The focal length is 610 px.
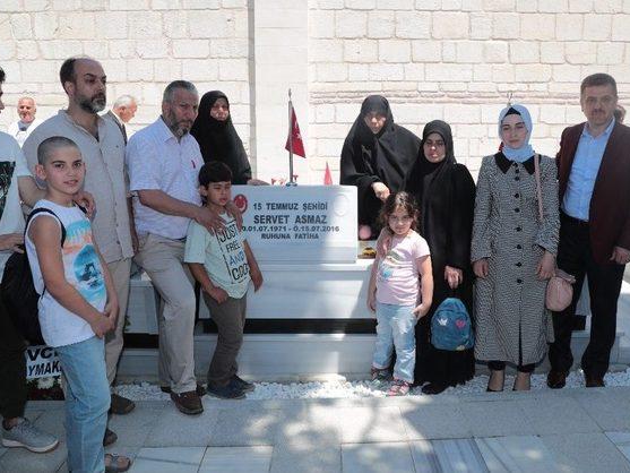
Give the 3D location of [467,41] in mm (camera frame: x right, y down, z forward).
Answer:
(2220, -2838, 8973)

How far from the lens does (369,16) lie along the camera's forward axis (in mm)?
8838

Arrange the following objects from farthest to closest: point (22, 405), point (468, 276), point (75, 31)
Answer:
1. point (75, 31)
2. point (468, 276)
3. point (22, 405)

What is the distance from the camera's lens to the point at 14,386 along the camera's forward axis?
3.42 metres

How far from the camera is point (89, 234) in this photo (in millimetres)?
2837

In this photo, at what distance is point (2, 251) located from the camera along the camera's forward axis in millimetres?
3044

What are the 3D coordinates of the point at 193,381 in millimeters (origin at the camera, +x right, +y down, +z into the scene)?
(-756, 908, 3833)

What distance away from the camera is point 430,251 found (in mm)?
4068

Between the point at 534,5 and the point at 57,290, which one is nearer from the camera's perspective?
the point at 57,290

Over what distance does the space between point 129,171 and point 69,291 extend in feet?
3.93

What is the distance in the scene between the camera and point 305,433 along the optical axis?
11.5 ft

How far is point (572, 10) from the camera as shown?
900 cm

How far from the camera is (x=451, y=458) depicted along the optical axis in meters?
3.22

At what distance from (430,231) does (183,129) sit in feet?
5.60

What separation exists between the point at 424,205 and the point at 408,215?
0.55 feet

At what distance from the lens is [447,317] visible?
393cm

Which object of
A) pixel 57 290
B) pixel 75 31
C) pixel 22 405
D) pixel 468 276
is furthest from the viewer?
pixel 75 31

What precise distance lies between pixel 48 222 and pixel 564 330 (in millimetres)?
3225

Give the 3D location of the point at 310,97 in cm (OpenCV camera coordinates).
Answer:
(-7, -202, 898)

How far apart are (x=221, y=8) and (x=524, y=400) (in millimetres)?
7029

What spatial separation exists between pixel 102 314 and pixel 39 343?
367 mm

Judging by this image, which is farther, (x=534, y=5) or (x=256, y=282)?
(x=534, y=5)
